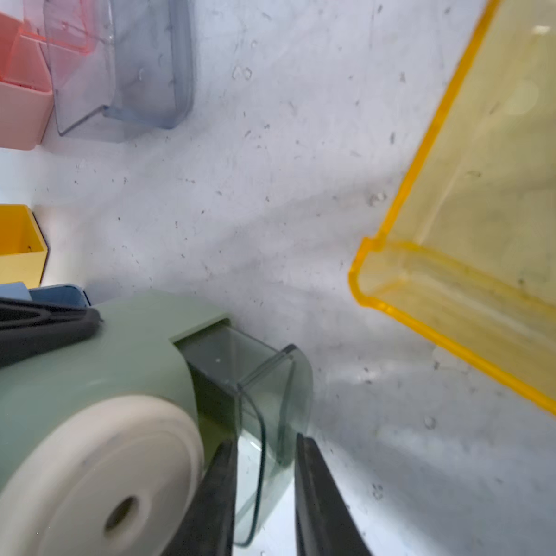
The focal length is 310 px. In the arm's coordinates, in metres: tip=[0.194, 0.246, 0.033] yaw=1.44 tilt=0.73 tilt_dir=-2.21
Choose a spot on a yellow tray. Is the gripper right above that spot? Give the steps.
Yellow tray: at (543, 253)
Where the gripper would land: (298, 428)
Gap right in the image ≈ 0.059 m
Gap up in the image ≈ 0.059 m
Image right, in the arm's axes = (cos(yaw), sin(yaw)) = (cos(1.44), sin(1.44)) = (0.130, 0.991)
Image up, in the arm's axes = (-sin(yaw), cos(yaw)) = (-0.991, 0.130)
Move = gap right · image right + gap up · image up = 0.059 · (0.130, 0.991) + 0.059 · (-0.991, 0.130) = (-0.051, 0.066) m
New position = tip + move = (0.194, 0.246) + (-0.051, 0.066) = (0.143, 0.312) m
Length of the move = √((-0.051)² + 0.066²) = 0.083 m
Lined up (within 0.02 m)? 0.083 ≥ 0.02, so no
